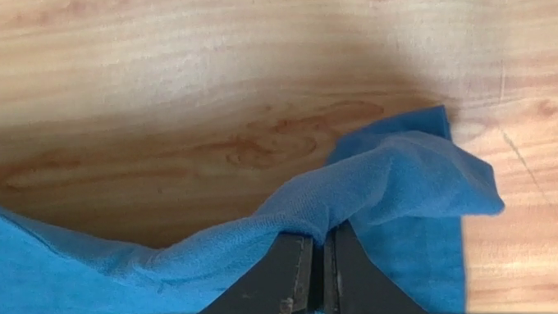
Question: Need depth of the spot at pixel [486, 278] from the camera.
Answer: 29.2 cm

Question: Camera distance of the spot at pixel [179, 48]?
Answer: 25.5 cm

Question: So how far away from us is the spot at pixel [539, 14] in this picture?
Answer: 22.9 cm

